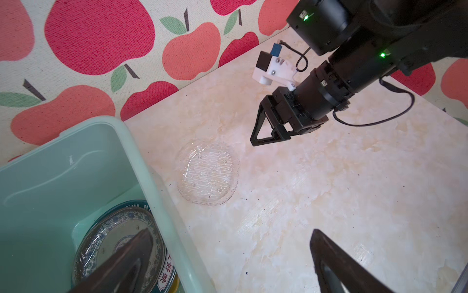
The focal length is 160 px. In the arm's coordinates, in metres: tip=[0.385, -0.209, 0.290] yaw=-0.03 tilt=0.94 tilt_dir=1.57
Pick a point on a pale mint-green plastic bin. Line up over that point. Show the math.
Pale mint-green plastic bin: pixel (86, 172)
Where the gripper would land: (234, 235)
Gap right in the image ≈ -0.245 m
Gap up in the image ≈ 0.090 m
Image right, in the arm's axes = (cos(yaw), sin(yaw)) = (cos(-0.03), sin(-0.03)) = (1.000, -0.030)
Image up, in the arm's axes = (-sin(yaw), cos(yaw)) = (0.030, 1.000)
Move = gap right · image right + gap up · image up = -0.245 · (1.000, -0.030) + 0.090 · (0.030, 1.000) = (-0.242, 0.097) m
New position = tip + move = (0.385, -0.209) + (-0.242, 0.097) = (0.143, -0.112) m
Length of the move = √((-0.242)² + 0.097²) = 0.261 m
Already lined up (within 0.02 m)? 0.261 ≥ 0.02, so no
